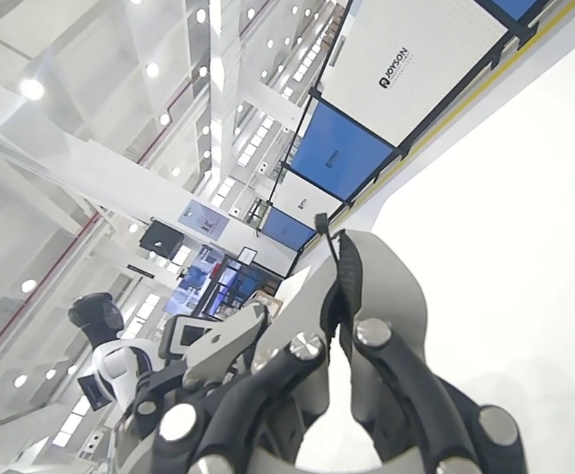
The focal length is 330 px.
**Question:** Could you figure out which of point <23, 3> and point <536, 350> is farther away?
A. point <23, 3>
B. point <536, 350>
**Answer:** A. point <23, 3>

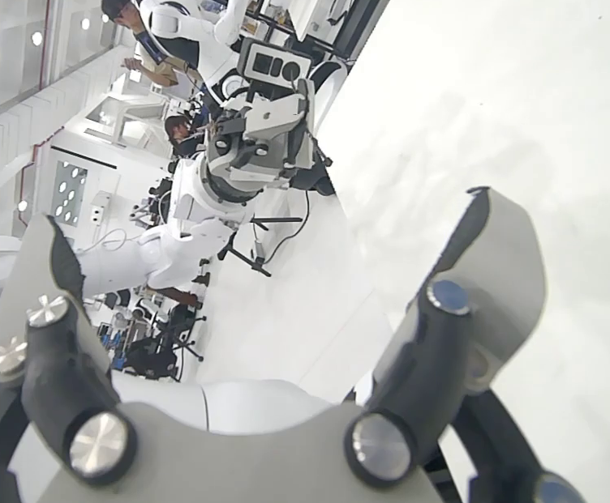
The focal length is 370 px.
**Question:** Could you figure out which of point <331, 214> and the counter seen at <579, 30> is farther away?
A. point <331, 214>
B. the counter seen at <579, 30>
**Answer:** A. point <331, 214>

